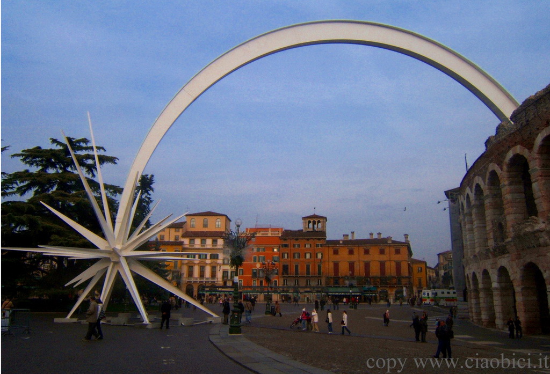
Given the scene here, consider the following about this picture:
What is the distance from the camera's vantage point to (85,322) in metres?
22.2

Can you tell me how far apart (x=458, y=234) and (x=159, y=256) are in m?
32.2

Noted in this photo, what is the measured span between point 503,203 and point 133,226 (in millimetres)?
27490

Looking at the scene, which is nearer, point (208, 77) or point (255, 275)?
point (208, 77)

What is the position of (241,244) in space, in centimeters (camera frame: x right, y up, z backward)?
(-181, -318, -2377)

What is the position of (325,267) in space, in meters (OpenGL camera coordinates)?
(9.15, -14.69, -78.94)

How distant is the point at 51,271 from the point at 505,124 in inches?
1238

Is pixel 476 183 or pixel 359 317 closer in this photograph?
pixel 476 183

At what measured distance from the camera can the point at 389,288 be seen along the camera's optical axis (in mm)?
76312

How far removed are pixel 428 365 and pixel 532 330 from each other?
10.1 metres

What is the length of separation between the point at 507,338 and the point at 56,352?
56.2 feet

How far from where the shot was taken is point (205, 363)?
34.3 ft

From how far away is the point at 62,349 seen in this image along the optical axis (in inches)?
476

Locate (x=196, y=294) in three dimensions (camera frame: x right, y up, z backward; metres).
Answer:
(-13.56, -18.64, -75.12)

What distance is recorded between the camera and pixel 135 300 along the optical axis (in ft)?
67.9

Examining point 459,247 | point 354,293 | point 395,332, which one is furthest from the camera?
point 354,293

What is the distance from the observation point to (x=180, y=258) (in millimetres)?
20594

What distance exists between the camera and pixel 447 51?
916 inches

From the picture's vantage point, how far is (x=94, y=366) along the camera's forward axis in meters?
9.48

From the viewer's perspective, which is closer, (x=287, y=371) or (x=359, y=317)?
(x=287, y=371)

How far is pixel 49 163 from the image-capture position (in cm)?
3394

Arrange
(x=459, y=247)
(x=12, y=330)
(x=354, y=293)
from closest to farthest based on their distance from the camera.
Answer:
(x=12, y=330) → (x=459, y=247) → (x=354, y=293)

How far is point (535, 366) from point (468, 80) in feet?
52.5
